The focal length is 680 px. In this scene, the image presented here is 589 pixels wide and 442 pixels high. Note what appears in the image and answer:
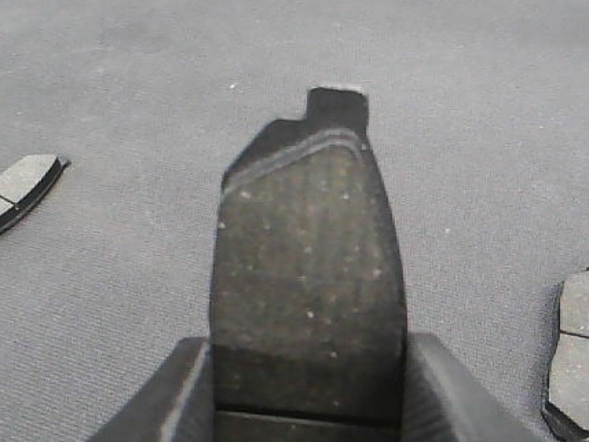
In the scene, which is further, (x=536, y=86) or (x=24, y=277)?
(x=536, y=86)

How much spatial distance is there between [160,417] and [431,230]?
35.4cm

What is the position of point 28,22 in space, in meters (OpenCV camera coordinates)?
(-0.247, -0.184, 0.641)

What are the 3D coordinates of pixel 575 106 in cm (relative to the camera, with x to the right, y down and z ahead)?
(20.8, -8.4, 50.2)

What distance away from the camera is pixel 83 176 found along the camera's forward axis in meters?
0.488

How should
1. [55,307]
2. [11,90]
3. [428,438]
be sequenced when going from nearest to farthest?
[428,438] → [55,307] → [11,90]

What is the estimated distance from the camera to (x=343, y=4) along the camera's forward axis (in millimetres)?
626

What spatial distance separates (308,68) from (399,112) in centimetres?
9.4

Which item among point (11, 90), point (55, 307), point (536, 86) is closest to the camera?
point (55, 307)

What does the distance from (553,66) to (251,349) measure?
494 mm

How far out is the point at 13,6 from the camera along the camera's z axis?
0.666 meters

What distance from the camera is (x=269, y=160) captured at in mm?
114

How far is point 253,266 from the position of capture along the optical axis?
11.4cm

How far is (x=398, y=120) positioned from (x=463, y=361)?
0.679 feet

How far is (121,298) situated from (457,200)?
221mm

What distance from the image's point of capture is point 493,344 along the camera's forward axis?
1.210ft

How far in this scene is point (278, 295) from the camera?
0.375 ft

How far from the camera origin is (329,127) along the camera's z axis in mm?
114

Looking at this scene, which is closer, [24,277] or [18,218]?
[24,277]

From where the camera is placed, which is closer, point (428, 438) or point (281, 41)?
point (428, 438)

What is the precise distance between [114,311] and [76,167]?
14.0 cm

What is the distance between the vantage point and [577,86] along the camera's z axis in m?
0.519

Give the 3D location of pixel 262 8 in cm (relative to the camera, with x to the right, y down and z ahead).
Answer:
(-2.9, -19.6, 62.9)
